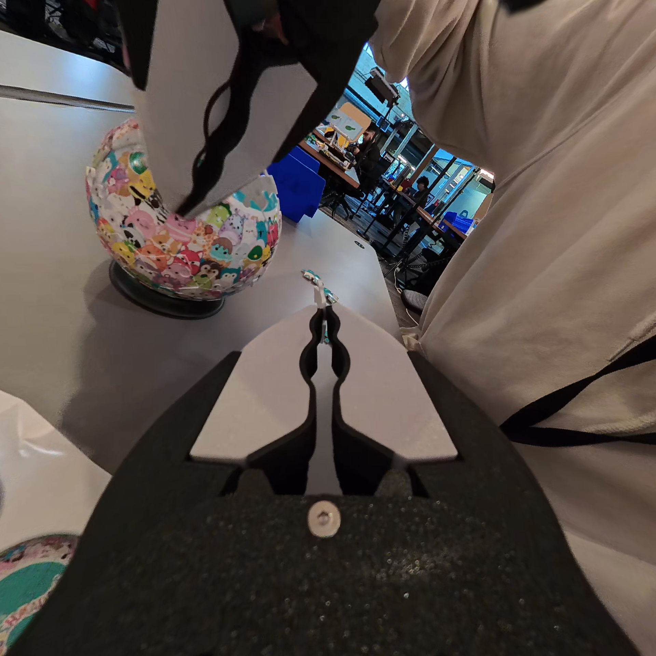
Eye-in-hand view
Q: Verify: pixel (x=600, y=203) has smaller depth from the camera than pixel (x=419, y=609). (yes/no)
A: No
Q: what depth is the blue bin @ (x=294, y=184) at
Answer in a sentence.
A: Relative to the camera, the blue bin @ (x=294, y=184) sits at a depth of 20.7 inches.
Q: What is the direct line distance between the colourful puzzle ball @ (x=184, y=245) and pixel (x=419, y=609)? Answer in a sentence.
A: The distance from the colourful puzzle ball @ (x=184, y=245) to pixel (x=419, y=609) is 7.2 inches.
Q: Depth comparison between pixel (x=495, y=403) and the colourful puzzle ball @ (x=184, y=245): which is farther? Answer in a sentence.
A: Between pixel (x=495, y=403) and the colourful puzzle ball @ (x=184, y=245), the object deeper in the scene is pixel (x=495, y=403).
Q: What is the distance between the camera and pixel (x=152, y=112)? Tell me briefly.
A: The z-distance from the camera to pixel (x=152, y=112) is 4.1 inches.
Q: Which one is closer to the lens, pixel (x=533, y=377) or pixel (x=40, y=301), in this image? Answer in a sentence.
A: Out of pixel (x=533, y=377) and pixel (x=40, y=301), closest to the camera is pixel (x=40, y=301).
Q: Find the distance between pixel (x=47, y=408) and the camera. Tell me briefly.
A: The camera is separated from pixel (x=47, y=408) by 5.4 inches.
Q: I need the actual distance from pixel (x=152, y=112) to the blue bin @ (x=294, y=184), not the on-screen one. Answer in a sentence.
A: Measured point to point, pixel (x=152, y=112) and the blue bin @ (x=294, y=184) are 18.2 inches apart.
